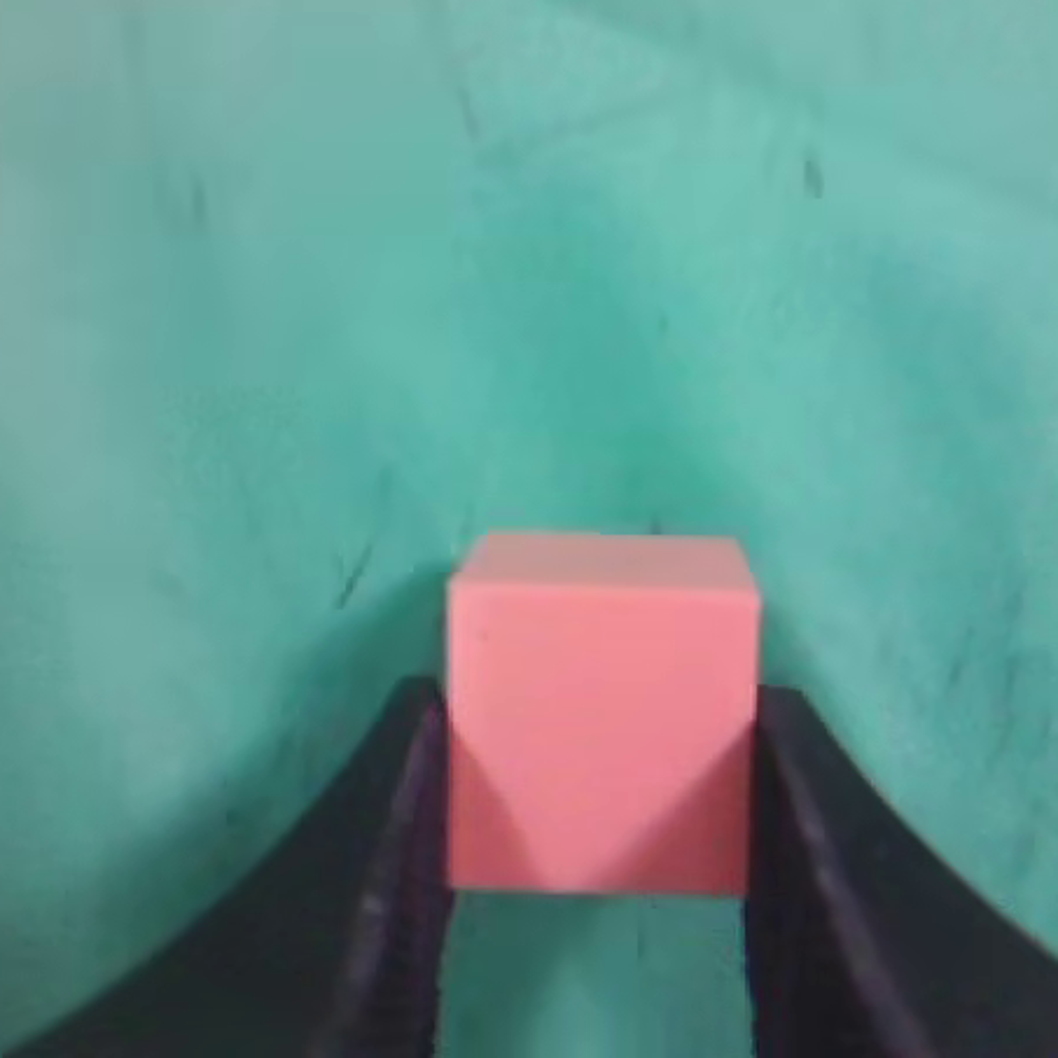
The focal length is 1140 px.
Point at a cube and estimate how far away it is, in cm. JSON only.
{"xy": [603, 650], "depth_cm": 10.9}
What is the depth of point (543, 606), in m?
0.110
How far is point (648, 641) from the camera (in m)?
0.110
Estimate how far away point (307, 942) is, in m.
0.072
